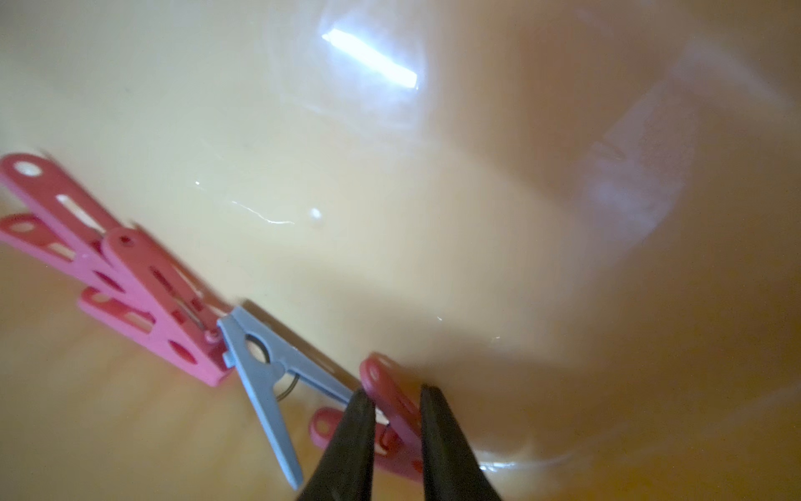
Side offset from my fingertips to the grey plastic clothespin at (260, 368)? Left by 4.8 cm.
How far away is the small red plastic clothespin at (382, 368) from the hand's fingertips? About 1.3 cm.
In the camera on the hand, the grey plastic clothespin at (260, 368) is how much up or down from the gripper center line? Up by 0.9 cm.
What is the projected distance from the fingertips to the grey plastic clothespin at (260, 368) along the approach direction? About 0.6 cm.
